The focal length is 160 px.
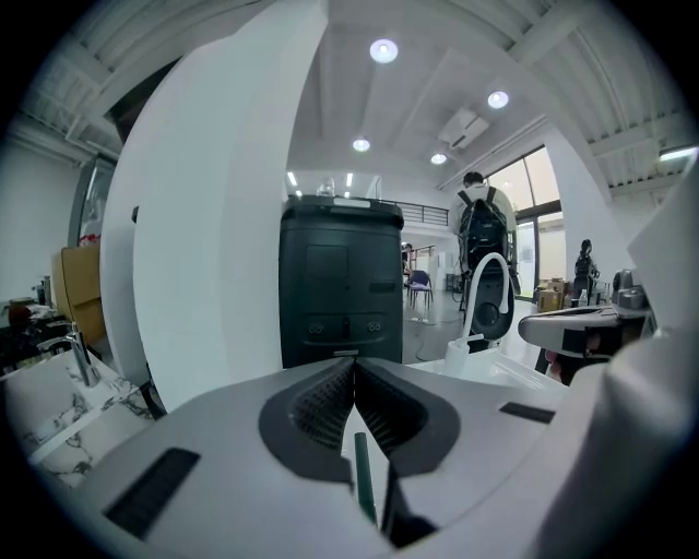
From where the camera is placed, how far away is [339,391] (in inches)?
3.51

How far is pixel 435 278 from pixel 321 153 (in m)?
5.87

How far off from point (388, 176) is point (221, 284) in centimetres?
644.9

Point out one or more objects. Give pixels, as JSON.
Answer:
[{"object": "squeegee", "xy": [364, 485]}]

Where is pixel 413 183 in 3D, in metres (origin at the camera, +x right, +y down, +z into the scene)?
(2.326, -3.483, 5.458)

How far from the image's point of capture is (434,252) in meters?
5.91

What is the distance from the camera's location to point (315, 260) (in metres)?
0.58

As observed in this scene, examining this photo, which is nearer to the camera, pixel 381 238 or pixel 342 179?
pixel 381 238

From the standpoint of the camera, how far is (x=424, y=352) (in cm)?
144.7

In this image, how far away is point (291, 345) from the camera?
1.906 ft

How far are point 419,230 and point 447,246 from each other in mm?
1281

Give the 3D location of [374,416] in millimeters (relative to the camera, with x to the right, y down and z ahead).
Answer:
(15, 88, 85)

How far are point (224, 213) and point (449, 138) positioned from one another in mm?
6282

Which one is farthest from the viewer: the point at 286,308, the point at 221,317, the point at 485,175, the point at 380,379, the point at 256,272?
the point at 485,175

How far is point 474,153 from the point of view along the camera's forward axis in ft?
12.26

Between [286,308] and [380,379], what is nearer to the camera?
[380,379]

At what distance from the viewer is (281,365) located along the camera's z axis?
415mm

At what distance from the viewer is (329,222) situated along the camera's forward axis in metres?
0.58
